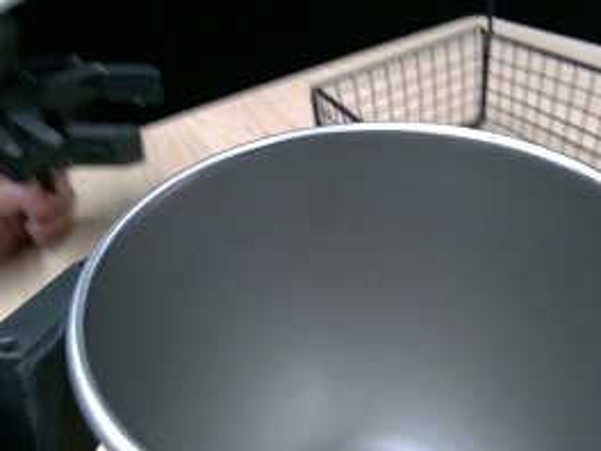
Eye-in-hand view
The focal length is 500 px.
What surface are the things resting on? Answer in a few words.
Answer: A light wood-look tabletop.
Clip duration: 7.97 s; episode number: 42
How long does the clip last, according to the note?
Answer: The clip lasts 7.97 seconds.
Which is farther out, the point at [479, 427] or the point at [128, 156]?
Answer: The point at [128, 156].
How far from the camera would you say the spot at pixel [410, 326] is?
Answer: 10.3 cm.
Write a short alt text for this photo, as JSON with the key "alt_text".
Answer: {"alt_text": "Close-up of a grey round container with a shiny rim, with a black wire basket behind it and a blurry dark gripper at left"}
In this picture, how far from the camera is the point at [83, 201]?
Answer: 42.9 cm.
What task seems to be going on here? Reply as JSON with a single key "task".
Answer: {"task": "handling or moving a round container with a robot gripper at a table"}
